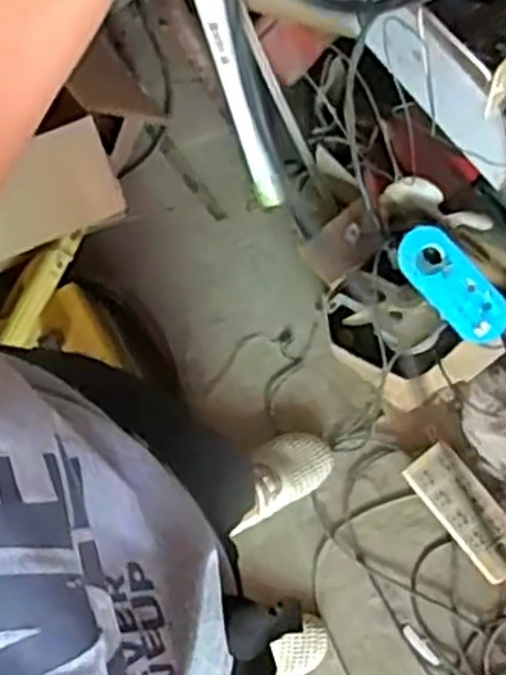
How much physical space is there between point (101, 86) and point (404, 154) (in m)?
0.418

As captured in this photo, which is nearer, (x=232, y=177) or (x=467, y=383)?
(x=467, y=383)

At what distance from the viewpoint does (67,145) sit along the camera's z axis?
1161 mm

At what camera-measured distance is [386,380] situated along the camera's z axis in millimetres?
1243

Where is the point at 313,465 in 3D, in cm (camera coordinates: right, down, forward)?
(9.7, 20.6, 135.1)

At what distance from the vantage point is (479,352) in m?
1.256

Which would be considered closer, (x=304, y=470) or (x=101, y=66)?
(x=101, y=66)

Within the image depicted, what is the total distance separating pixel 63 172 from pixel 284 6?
441mm

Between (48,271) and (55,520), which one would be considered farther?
(48,271)

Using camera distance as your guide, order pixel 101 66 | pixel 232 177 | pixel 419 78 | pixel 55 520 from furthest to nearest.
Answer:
pixel 232 177, pixel 101 66, pixel 419 78, pixel 55 520

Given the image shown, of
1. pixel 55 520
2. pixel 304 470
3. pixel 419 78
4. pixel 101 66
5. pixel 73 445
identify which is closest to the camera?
pixel 55 520

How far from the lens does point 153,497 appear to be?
1.339 feet

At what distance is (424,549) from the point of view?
4.351 ft

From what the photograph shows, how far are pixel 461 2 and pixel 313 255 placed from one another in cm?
47.5

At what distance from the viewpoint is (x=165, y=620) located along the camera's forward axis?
37.6 centimetres

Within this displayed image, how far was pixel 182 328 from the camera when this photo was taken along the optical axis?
151.1cm

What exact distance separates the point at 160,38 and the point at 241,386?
0.679 meters

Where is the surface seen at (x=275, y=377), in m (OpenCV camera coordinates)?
(0.038, 0.067, 1.417)

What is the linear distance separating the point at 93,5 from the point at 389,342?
968 millimetres

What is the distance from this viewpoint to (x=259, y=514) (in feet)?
4.309

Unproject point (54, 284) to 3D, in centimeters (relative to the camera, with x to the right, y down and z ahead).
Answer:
(-28.3, -7.4, 124.9)

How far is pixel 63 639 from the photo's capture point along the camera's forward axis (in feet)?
0.847

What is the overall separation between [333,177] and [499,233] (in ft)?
1.034
